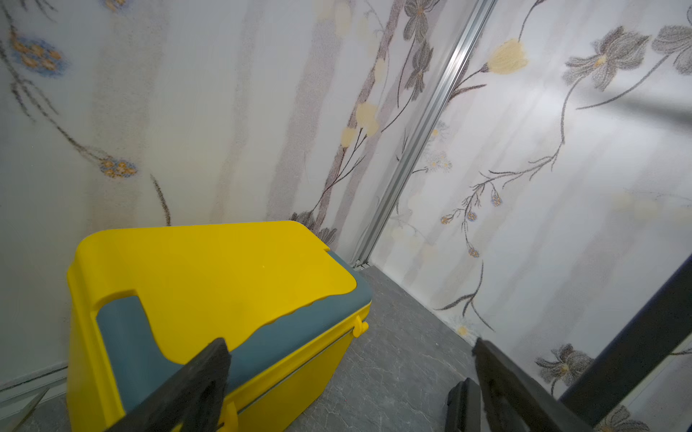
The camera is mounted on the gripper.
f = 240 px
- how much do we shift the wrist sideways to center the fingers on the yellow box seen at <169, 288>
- Left by 11.4 centimetres
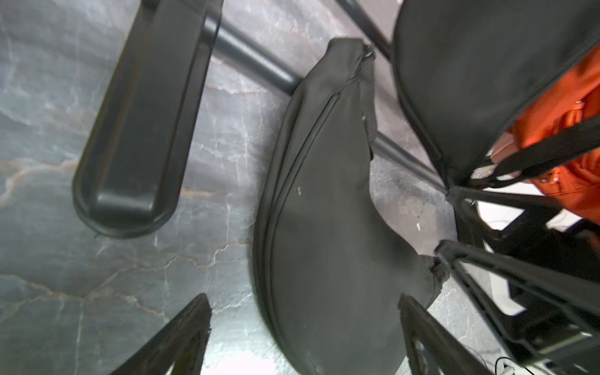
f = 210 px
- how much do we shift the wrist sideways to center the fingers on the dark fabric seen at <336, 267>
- Right by 2.5 centimetres
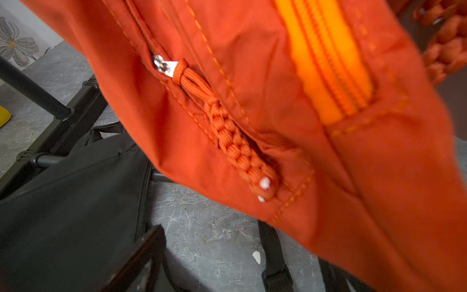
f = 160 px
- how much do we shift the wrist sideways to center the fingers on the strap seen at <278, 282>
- Right by 4.4 centimetres
